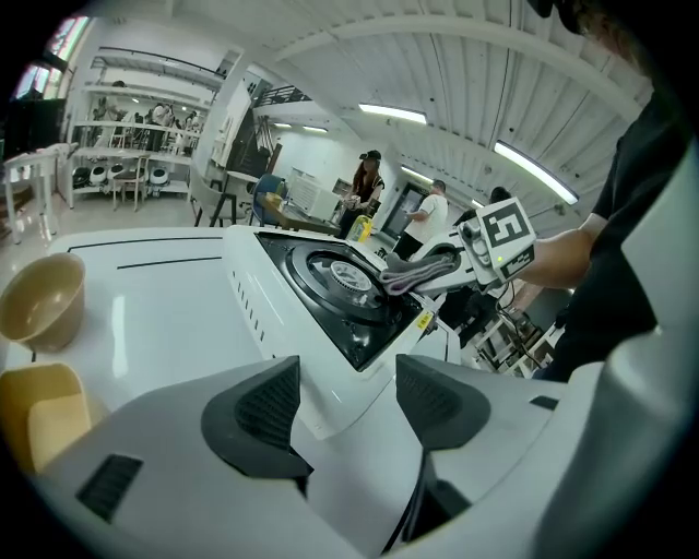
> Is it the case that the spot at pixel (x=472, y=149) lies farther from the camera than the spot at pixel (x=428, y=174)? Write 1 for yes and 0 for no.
0
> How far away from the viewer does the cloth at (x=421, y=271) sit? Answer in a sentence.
Relative to the camera, the cloth at (x=421, y=271) sits at a depth of 0.8 ft.
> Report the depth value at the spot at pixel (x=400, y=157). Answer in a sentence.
The z-distance from the camera to the spot at pixel (x=400, y=157) is 14.6 ft.
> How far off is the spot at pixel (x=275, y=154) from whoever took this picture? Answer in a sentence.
From the look of it, the spot at pixel (x=275, y=154) is 14.8 ft from the camera.
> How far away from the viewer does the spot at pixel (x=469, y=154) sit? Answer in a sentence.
Along the camera's viewing axis, the spot at pixel (x=469, y=154) is 8.0 ft out.
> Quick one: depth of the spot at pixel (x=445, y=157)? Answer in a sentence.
The spot at pixel (x=445, y=157) has a depth from the camera of 10.5 ft.
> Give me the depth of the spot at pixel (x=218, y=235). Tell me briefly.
The spot at pixel (x=218, y=235) sits 1.0 ft from the camera.
